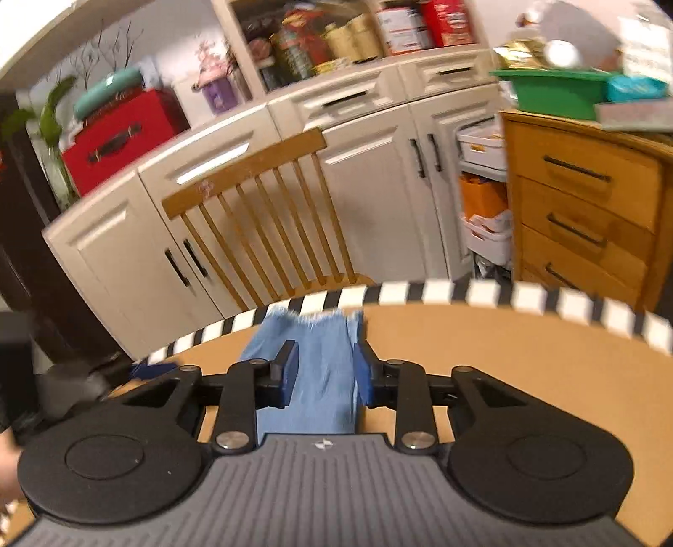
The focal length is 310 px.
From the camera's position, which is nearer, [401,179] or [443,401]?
[443,401]

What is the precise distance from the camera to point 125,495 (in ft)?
0.115

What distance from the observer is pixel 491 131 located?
77.5cm

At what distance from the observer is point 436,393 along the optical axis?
0.277ft

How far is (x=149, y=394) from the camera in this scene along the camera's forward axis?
74 mm

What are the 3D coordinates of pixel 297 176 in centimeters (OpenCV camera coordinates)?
(-7.6, -27.3, 79.6)

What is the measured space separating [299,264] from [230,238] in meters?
0.211

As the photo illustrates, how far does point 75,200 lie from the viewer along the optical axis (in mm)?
813

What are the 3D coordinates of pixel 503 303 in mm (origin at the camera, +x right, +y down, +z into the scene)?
(157, 21, 248)

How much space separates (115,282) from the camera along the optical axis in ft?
2.889

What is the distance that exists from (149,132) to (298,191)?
1.641ft

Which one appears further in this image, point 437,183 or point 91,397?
point 437,183

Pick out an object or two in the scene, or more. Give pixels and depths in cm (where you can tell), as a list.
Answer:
- table (505, 349): 21.0 cm
- trousers (322, 370)

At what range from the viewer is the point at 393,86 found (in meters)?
0.835

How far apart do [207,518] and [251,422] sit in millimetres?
28

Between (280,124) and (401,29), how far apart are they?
0.541 meters

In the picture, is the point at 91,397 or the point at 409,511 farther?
the point at 91,397

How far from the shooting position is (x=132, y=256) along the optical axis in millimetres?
865
